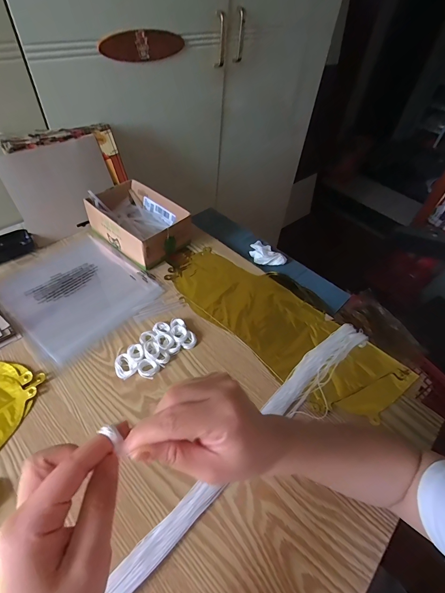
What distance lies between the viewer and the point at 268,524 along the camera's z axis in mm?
331

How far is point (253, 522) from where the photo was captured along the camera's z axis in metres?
0.33

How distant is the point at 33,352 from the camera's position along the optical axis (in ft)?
1.46

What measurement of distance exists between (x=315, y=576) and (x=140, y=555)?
7.02 inches

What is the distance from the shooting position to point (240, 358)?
46.7 centimetres

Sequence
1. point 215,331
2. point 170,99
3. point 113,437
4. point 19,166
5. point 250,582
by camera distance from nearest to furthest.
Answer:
1. point 113,437
2. point 250,582
3. point 215,331
4. point 19,166
5. point 170,99

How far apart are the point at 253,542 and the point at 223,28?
99.9cm

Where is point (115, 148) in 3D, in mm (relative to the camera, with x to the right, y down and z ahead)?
(-234, -322, 656)

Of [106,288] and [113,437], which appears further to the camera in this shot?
[106,288]

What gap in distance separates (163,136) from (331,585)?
972mm

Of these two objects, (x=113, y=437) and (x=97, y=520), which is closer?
(x=97, y=520)

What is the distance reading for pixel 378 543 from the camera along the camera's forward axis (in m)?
0.33

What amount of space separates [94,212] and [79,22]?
0.59 meters

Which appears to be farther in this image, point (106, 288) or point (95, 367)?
point (106, 288)

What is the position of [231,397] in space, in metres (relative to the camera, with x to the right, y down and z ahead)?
(0.006, 0.066, 0.197)

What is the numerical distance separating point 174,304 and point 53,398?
0.22 meters

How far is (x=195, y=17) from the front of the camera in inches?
28.02

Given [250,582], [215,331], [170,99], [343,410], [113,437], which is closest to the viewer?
[113,437]

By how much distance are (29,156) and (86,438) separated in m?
0.51

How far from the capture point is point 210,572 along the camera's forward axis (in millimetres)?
301

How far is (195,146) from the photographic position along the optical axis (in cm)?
90.9

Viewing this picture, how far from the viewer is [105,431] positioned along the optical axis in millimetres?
194

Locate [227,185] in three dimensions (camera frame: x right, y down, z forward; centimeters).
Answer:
(2.6, -53.2, 144.4)
